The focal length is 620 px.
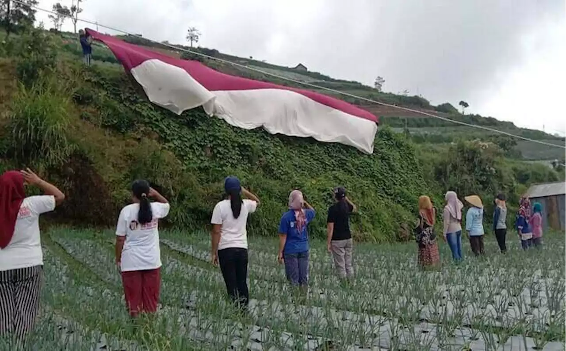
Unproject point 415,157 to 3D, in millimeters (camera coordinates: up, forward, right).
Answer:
(642, 22078, 4762)

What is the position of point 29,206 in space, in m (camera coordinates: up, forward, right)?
(-0.22, 4.45, -1.83)

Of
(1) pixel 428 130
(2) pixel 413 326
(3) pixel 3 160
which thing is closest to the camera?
(2) pixel 413 326

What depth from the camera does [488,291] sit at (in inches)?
248

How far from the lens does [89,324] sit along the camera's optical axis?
14.4ft

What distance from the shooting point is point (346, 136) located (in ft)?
62.4

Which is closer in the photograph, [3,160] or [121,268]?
[121,268]

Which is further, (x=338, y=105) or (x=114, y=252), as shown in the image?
(x=338, y=105)

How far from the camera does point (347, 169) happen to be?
61.6 ft

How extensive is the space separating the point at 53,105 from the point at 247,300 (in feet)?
26.9

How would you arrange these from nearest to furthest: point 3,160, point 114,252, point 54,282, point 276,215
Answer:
point 54,282
point 114,252
point 3,160
point 276,215

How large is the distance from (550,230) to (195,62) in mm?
14559

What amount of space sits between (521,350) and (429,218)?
4767mm

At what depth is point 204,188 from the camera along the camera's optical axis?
14.5 metres

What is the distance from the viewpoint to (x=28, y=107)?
12.1 meters

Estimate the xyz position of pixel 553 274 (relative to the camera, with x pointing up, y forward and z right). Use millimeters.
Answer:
(-1246, 7766, 3414)

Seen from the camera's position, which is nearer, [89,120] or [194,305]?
[194,305]

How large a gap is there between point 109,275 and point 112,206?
547 centimetres

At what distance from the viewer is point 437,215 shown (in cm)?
2019

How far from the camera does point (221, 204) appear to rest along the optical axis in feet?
19.2

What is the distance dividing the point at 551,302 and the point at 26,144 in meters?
10.3

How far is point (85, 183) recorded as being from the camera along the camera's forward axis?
1299 cm

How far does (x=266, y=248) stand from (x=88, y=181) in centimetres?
425
